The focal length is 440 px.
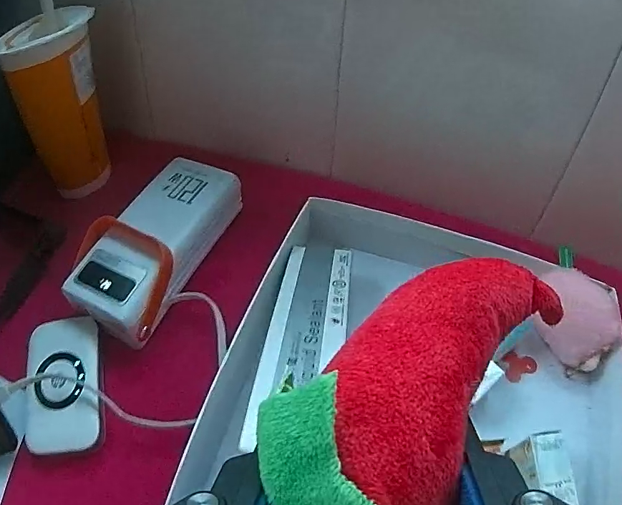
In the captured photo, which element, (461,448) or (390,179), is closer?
(461,448)

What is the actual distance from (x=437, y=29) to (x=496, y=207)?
0.168 m

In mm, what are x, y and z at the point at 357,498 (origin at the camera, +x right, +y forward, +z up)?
(7, 68, -43)

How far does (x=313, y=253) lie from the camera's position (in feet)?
0.994

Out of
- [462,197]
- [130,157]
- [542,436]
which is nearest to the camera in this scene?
[542,436]

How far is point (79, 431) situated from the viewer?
235 millimetres

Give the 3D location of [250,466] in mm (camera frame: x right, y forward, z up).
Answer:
(-14, 85, -45)

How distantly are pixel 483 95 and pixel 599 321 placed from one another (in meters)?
0.187

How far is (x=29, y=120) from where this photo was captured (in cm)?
30.7

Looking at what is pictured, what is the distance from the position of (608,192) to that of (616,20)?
0.152 meters

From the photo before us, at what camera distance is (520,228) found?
37.0 cm

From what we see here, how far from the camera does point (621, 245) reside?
33.5 centimetres

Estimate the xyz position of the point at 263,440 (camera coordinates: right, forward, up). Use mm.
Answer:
(-10, 81, -36)

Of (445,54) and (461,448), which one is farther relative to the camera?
(445,54)

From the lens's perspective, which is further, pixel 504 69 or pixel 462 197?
pixel 462 197

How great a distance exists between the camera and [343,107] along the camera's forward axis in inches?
13.85

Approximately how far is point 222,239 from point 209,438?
16.9cm

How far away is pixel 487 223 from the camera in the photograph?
0.381 meters

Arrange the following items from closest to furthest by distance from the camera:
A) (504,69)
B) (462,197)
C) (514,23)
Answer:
1. (514,23)
2. (504,69)
3. (462,197)

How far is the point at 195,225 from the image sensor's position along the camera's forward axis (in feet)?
1.026

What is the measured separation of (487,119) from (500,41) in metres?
0.066

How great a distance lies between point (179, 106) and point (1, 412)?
309 millimetres

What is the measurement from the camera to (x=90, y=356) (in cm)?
26.7
